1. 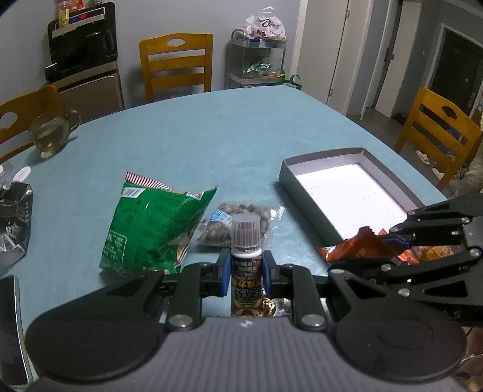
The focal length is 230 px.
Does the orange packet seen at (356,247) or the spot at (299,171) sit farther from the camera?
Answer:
the spot at (299,171)
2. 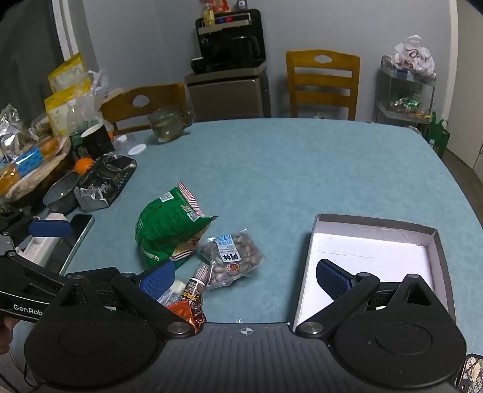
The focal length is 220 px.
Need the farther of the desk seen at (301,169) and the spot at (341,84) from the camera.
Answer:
the spot at (341,84)
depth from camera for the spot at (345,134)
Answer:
20.3 inches
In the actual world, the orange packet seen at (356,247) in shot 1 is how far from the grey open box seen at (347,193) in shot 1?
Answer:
8.3 inches
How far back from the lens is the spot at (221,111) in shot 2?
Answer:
45.2 inches
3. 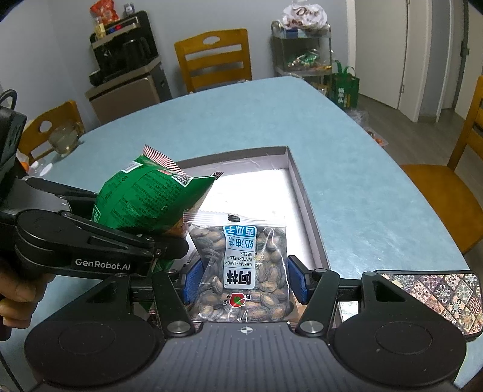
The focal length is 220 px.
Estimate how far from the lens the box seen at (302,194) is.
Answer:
9.7 inches
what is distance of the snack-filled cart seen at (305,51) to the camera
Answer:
46.1 inches
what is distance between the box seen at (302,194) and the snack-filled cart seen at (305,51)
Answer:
54.6 inches
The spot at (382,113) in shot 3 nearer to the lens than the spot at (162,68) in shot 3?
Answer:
no
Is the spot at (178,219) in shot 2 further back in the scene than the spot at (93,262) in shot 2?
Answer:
no
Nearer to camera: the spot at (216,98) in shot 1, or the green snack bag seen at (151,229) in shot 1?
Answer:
the green snack bag seen at (151,229) in shot 1
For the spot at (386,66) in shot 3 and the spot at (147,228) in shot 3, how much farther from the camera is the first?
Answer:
63.7 inches
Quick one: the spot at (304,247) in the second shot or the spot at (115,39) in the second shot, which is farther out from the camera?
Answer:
the spot at (115,39) in the second shot
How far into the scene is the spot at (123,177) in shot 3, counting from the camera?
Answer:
5.3 inches
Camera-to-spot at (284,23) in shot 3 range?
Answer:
37.5 inches
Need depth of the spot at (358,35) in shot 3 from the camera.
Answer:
68.7 inches
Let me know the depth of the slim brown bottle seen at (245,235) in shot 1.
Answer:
5.0 inches
